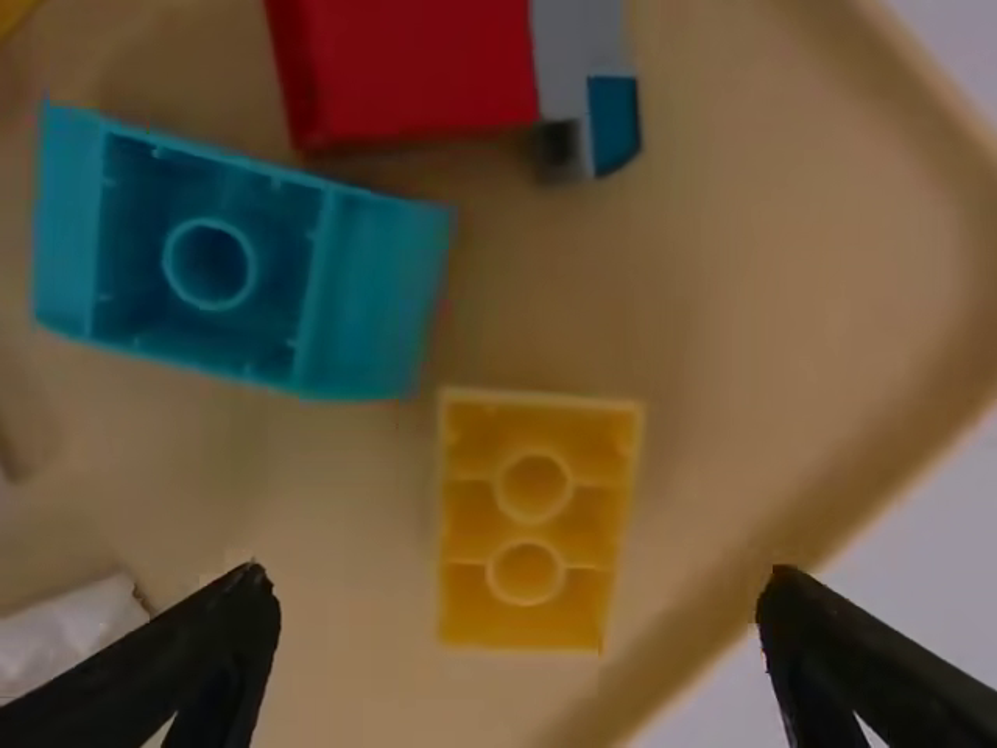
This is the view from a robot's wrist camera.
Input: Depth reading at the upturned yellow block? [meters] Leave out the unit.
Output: 0.101
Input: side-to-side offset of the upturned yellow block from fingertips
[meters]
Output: right by 0.003
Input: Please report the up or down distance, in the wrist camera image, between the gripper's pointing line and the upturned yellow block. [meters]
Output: up by 0.007
